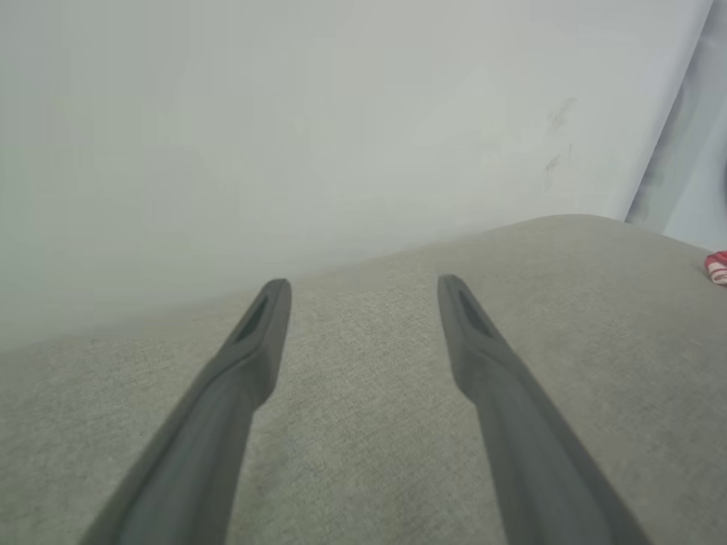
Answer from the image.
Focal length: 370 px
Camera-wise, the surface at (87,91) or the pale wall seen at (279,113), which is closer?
Pretty sure it's the surface at (87,91).

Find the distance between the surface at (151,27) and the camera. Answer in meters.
Approximately 0.305 meters.

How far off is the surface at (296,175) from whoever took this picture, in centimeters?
43.3 centimeters, roughly.

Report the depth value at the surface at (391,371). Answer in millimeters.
Depth: 211 millimeters.

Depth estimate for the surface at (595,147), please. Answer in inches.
Roughly 29.8 inches.

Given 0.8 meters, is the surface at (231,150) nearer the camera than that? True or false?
True.

